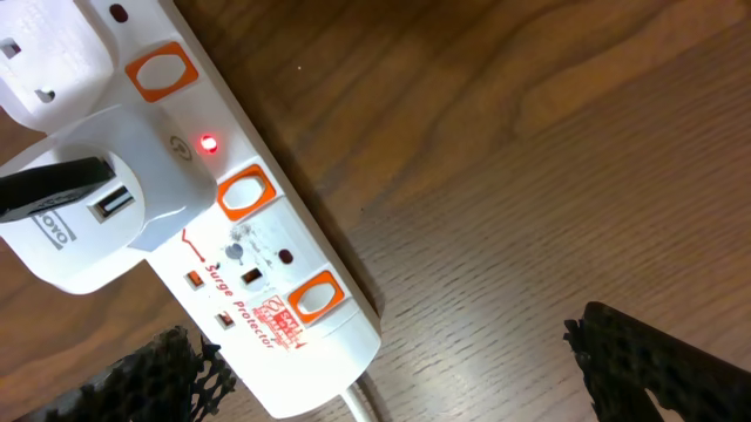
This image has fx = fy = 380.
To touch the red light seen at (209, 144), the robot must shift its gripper 6 centimetres left, 3 centimetres up and 7 centimetres forward.
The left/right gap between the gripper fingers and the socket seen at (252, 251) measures 5 centimetres left.
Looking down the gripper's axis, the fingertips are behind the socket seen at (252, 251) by 6 centimetres.
